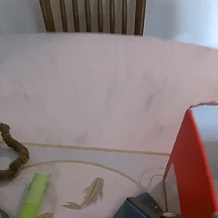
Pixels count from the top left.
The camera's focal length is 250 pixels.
Any idea how far the worktop seen at column 78, row 80 is from the spot at pixel column 211, row 41? (in centimeters) Reply in plain English. 107.0 centimeters
Between the spot at pixel column 199, row 176 and the worktop seen at column 78, row 80, what's closest to the camera? Reply in plain English. The spot at pixel column 199, row 176, it seems.
depth from camera for the brown scrunchie seen at column 3, row 154
(in centimeters) Reply in plain English. Roughly 29.1 centimeters.
What depth would a depth sensor at the camera report for the spot at pixel column 5, row 113? (in centimeters) Reply in plain English. 34.6 centimeters from the camera.
the spot at pixel column 5, row 74 vs the spot at pixel column 120, row 4, which is further away
Reply in plain English. The spot at pixel column 120, row 4 is more distant.
Please tell me the depth of the spot at pixel column 211, row 41 as seen from the camera. (in centimeters) Reply in plain English. Close to 122.4 centimeters.
